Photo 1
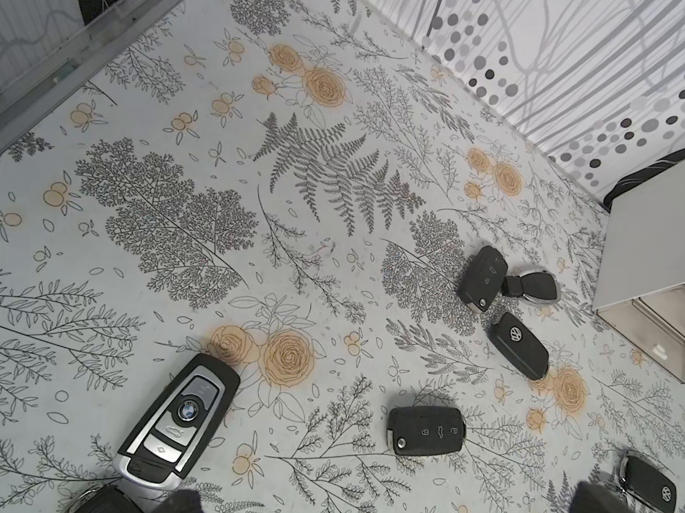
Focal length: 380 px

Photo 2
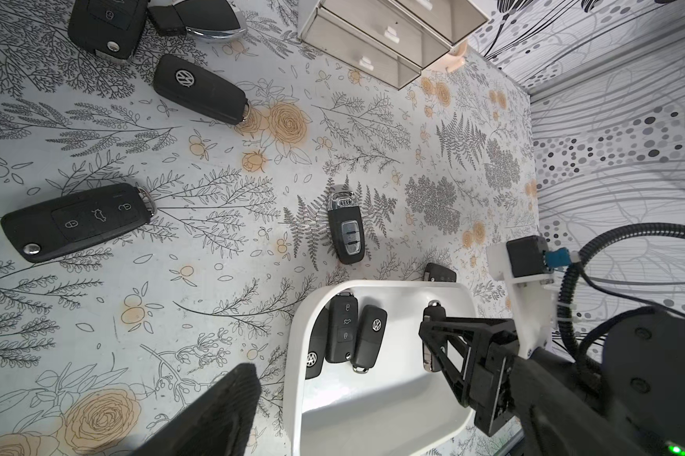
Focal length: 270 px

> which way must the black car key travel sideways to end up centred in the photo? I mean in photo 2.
right
